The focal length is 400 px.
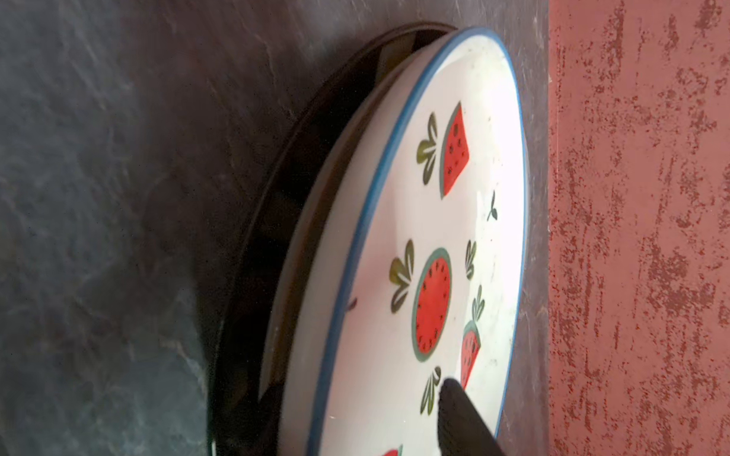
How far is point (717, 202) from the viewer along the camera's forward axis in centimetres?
35.0

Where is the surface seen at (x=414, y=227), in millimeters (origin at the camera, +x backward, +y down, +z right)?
(-147, -1, 18)

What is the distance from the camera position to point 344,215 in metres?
0.088

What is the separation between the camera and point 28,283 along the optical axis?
0.089 metres

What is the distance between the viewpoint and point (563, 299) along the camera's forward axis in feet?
1.620

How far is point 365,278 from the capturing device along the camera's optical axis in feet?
0.400

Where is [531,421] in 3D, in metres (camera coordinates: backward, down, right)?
(-0.477, 0.199, 0.186)

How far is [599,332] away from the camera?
48.1cm

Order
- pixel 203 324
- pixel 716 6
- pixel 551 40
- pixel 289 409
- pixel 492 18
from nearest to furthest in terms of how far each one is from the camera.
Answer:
pixel 289 409 → pixel 203 324 → pixel 492 18 → pixel 716 6 → pixel 551 40

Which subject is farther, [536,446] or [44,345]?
[536,446]

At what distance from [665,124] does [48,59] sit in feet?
1.407

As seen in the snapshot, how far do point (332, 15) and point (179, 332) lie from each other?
0.111 meters

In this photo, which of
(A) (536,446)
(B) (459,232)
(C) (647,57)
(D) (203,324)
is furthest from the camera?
(A) (536,446)

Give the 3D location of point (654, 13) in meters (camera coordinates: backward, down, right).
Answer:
(-0.315, -0.166, 0.240)

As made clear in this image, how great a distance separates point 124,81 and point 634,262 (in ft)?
1.549

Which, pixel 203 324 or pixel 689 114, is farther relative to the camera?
pixel 689 114

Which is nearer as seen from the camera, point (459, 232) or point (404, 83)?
point (404, 83)

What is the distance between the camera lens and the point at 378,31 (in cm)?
16.2

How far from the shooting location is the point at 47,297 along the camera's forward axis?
0.302 feet

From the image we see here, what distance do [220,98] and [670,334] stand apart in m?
0.496

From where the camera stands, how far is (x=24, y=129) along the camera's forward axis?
8.2 cm

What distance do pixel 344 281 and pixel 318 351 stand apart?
0.014 meters
